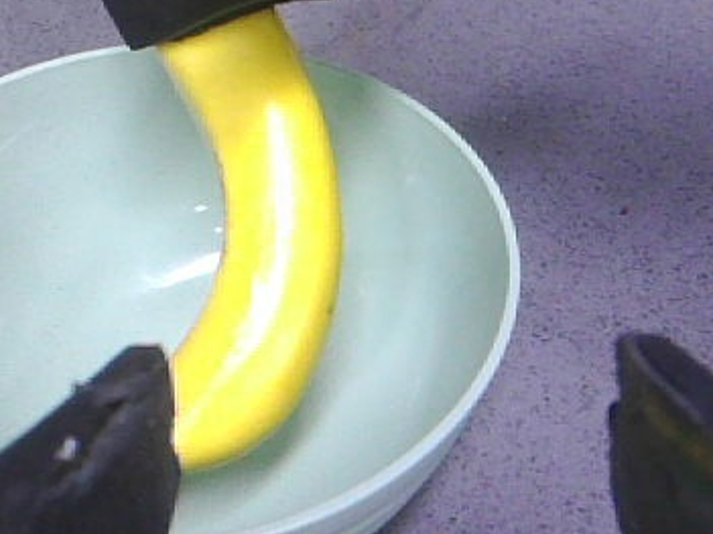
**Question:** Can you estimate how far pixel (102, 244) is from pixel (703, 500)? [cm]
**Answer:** 30.5

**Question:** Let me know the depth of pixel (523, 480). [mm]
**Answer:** 350

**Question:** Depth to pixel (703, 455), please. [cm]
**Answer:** 8.9

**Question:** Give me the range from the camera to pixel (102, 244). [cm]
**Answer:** 36.8

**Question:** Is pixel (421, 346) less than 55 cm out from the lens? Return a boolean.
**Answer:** true

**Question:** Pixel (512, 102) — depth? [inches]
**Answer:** 19.8

